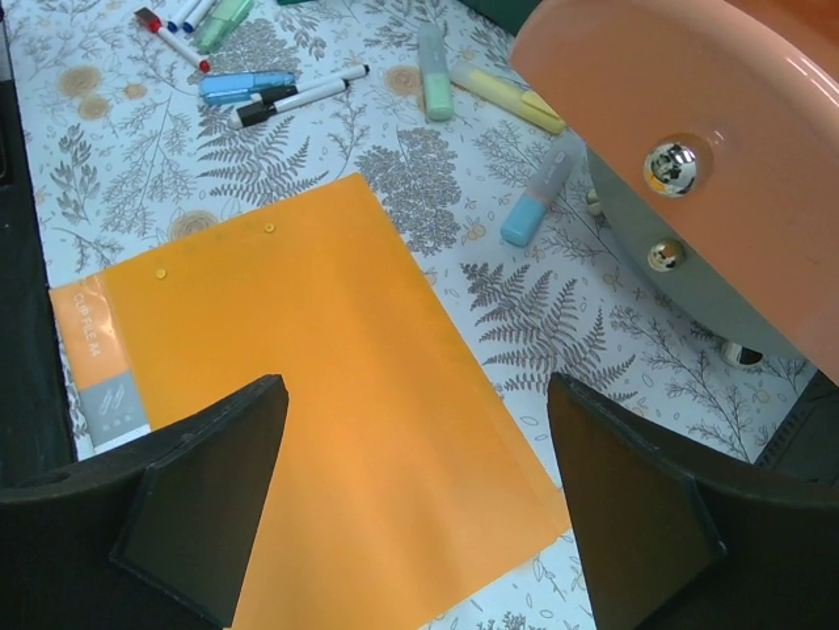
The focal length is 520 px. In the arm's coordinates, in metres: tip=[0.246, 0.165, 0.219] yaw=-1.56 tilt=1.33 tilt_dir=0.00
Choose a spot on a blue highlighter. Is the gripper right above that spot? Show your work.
Blue highlighter: pixel (526, 217)
Going straight down, the gripper lands at: (408, 488)
Error right in the image: about 0.088 m
Error up in the image: about 0.199 m
Image right, in the arm's axes = (cos(yaw), sin(yaw)) = (cos(-1.56), sin(-1.56)) = (0.011, -1.000)
Image up, in the arm's axes = (-sin(yaw), cos(yaw)) = (1.000, 0.011)
Move = error right * image right + error up * image up = 0.088 * (0.011, -1.000) + 0.199 * (1.000, 0.011) = (0.200, -0.086) m
New position = tip + move = (0.246, 0.165) + (0.200, -0.086) = (0.446, 0.079) m
Distance to move = sqrt(0.200^2 + (-0.086)^2) = 0.218 m
Lined up (within 0.02 m)? 0.218 >= 0.02, so no
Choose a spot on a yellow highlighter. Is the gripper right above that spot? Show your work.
Yellow highlighter: pixel (526, 104)
Going straight down, the gripper lands at: (408, 488)
Error right in the image: about 0.098 m
Error up in the image: about 0.322 m
Image right, in the arm's axes = (cos(yaw), sin(yaw)) = (cos(-1.56), sin(-1.56)) = (0.011, -1.000)
Image up, in the arm's axes = (-sin(yaw), cos(yaw)) = (1.000, 0.011)
Move = error right * image right + error up * image up = 0.098 * (0.011, -1.000) + 0.322 * (1.000, 0.011) = (0.323, -0.094) m
New position = tip + move = (0.246, 0.165) + (0.323, -0.094) = (0.569, 0.071) m
Distance to move = sqrt(0.323^2 + (-0.094)^2) = 0.336 m
Lined up (within 0.02 m)? 0.336 >= 0.02, so no
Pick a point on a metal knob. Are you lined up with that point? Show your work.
Metal knob: pixel (671, 167)
Going straight down, the gripper lands at: (408, 488)
Error right in the image: about 0.091 m
Error up in the image: about 0.082 m
Image right, in the arm's axes = (cos(yaw), sin(yaw)) = (cos(-1.56), sin(-1.56)) = (0.011, -1.000)
Image up, in the arm's axes = (-sin(yaw), cos(yaw)) = (1.000, 0.011)
Move = error right * image right + error up * image up = 0.091 * (0.011, -1.000) + 0.082 * (1.000, 0.011) = (0.083, -0.090) m
New position = tip + move = (0.246, 0.165) + (0.083, -0.090) = (0.329, 0.075) m
Distance to move = sqrt(0.083^2 + (-0.090)^2) = 0.122 m
Lined up (within 0.02 m)? 0.122 >= 0.02, so no
